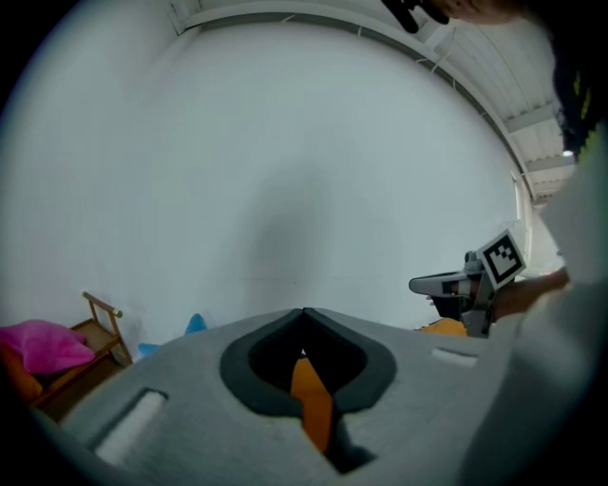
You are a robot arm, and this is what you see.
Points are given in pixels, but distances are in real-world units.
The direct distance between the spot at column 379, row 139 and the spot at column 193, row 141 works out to 74.1 centimetres.
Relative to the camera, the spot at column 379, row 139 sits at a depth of 48.4 centimetres.
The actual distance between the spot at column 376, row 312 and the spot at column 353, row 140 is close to 69.8 centimetres.
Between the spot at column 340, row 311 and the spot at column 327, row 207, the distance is 39.1 centimetres.
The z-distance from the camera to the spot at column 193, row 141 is 39.4 centimetres.
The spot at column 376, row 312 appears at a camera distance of 52.5 centimetres.
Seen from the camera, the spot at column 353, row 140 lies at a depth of 47.1 centimetres.
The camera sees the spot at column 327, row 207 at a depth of 47.5 centimetres.
